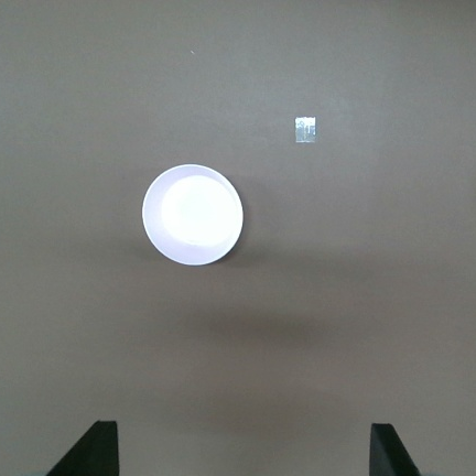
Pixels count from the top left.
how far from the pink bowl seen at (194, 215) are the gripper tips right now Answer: 0.418 meters in a straight line.
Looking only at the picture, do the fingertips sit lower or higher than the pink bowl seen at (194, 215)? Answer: The fingertips are lower in the picture.
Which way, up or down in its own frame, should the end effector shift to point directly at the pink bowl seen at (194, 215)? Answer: It's up.
